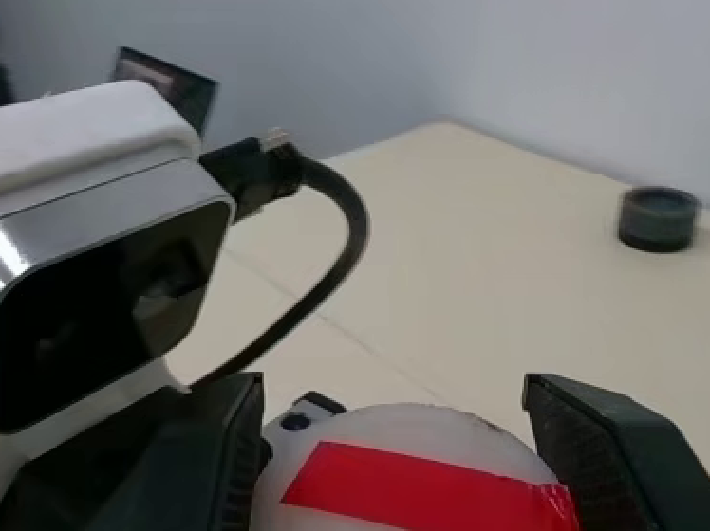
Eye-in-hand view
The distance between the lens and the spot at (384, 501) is 8.3 centimeters.
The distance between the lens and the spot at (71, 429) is 15.5 centimeters.
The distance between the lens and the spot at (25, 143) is 10.9 centimeters.
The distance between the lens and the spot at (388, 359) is 52.4 centimeters.
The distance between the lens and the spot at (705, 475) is 7.2 centimeters.
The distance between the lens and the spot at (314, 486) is 8.6 centimeters.
